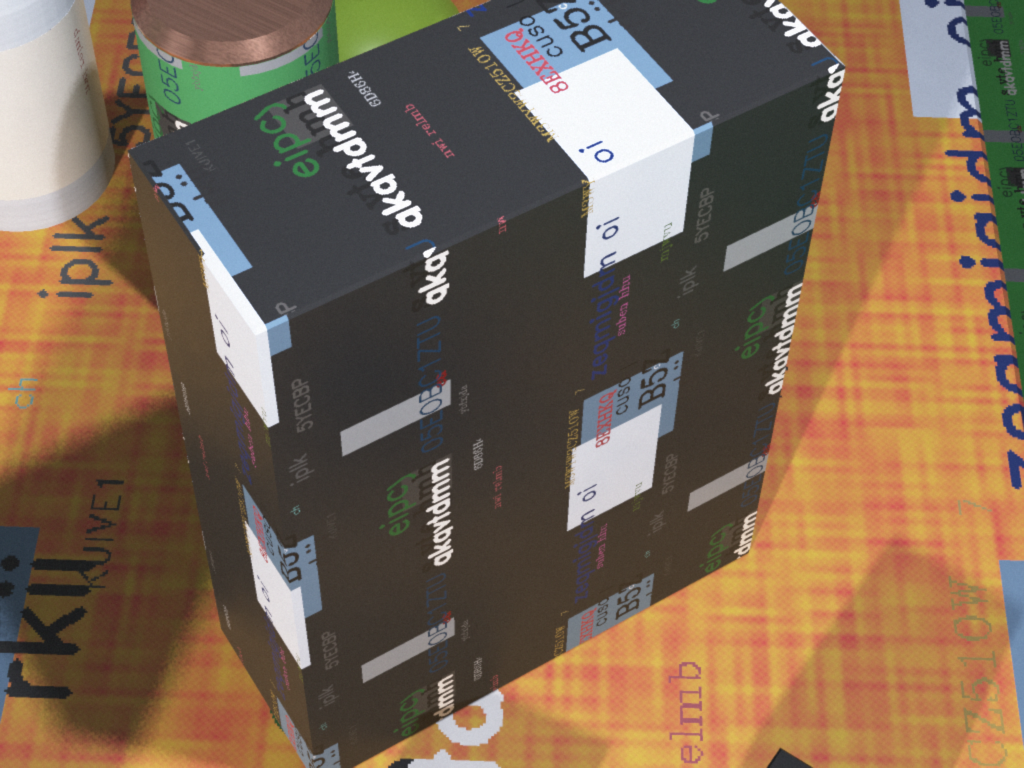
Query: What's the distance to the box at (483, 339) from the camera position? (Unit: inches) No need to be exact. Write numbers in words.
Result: seventeen inches
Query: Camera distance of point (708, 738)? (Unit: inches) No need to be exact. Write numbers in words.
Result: twenty-two inches
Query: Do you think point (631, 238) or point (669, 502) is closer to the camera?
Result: point (631, 238)
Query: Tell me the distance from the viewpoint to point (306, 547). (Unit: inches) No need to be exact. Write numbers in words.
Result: eighteen inches
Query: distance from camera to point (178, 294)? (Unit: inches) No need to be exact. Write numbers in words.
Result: seventeen inches
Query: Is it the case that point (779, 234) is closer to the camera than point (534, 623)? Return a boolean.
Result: true
